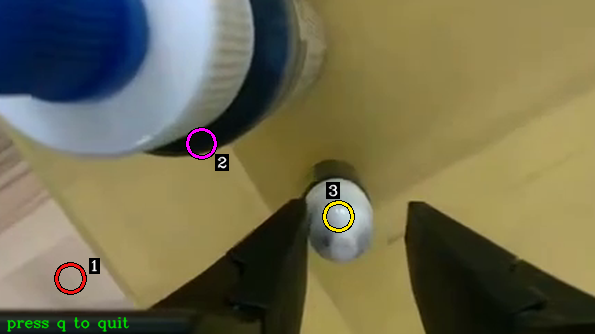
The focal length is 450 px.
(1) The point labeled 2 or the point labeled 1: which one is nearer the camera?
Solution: point labeled 2
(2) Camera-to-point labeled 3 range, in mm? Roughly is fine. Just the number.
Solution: 104
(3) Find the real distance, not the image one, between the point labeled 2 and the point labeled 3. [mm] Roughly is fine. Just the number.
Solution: 50
